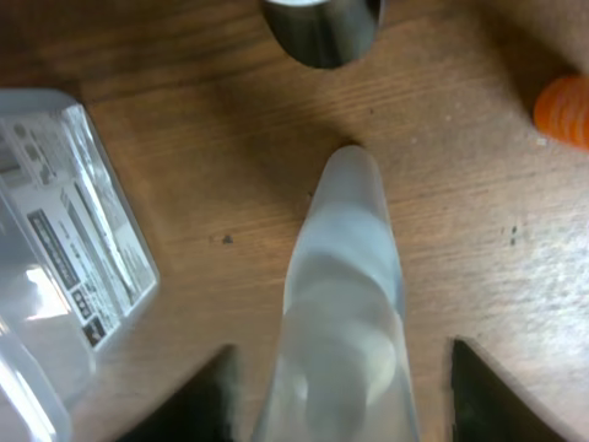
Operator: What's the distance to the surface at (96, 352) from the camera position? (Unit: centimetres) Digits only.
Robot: 15.2
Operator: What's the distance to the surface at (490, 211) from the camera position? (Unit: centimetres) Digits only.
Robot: 18.1
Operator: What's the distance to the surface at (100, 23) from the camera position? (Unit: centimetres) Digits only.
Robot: 18.0
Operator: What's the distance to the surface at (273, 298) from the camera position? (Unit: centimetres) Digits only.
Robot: 21.7
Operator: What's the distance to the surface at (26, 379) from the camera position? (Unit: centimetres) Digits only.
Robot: 12.6
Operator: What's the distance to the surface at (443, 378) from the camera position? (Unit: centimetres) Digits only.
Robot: 21.9
